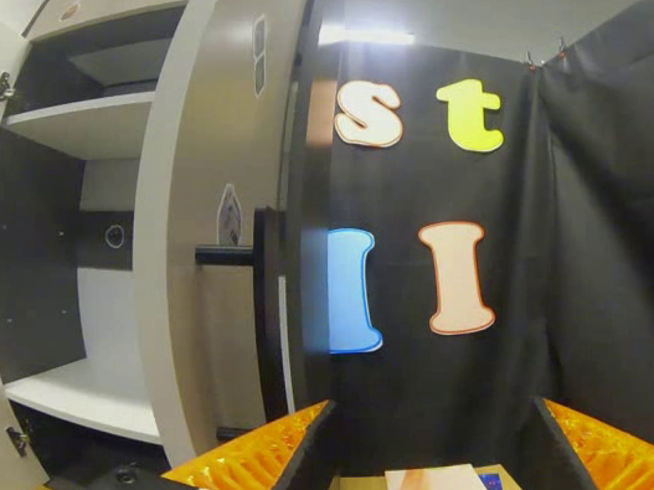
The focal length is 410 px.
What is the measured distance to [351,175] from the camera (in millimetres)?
904

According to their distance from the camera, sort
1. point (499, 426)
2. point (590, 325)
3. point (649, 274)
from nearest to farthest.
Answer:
point (649, 274) < point (590, 325) < point (499, 426)

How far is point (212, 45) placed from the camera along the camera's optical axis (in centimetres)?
15.7

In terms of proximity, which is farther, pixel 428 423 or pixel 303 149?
pixel 428 423

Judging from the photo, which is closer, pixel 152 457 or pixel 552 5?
pixel 152 457

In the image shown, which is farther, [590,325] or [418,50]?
[418,50]

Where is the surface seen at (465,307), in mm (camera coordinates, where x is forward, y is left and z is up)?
(875, -322, -169)

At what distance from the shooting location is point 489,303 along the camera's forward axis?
88.7 cm

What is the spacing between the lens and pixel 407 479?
2.016 ft

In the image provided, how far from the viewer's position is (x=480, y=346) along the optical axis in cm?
86.8

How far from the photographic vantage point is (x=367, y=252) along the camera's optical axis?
87.0 centimetres

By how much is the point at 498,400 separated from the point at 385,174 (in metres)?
0.70

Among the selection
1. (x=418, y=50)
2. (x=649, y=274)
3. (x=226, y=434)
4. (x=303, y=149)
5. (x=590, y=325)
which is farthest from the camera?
(x=418, y=50)

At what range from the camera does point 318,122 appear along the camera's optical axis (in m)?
0.47

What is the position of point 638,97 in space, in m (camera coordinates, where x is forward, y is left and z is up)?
(0.618, -0.673, 0.390)

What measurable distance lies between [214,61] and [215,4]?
0.106ft

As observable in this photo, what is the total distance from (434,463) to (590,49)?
52.31 inches

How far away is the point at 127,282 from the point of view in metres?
0.70

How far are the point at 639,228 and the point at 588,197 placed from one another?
18.8 centimetres

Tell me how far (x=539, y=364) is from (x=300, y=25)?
3.202ft

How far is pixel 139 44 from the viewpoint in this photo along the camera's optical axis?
0.58 m

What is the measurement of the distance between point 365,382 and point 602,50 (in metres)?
1.13

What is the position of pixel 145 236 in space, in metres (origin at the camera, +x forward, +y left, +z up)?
(0.143, 0.072, 0.003)
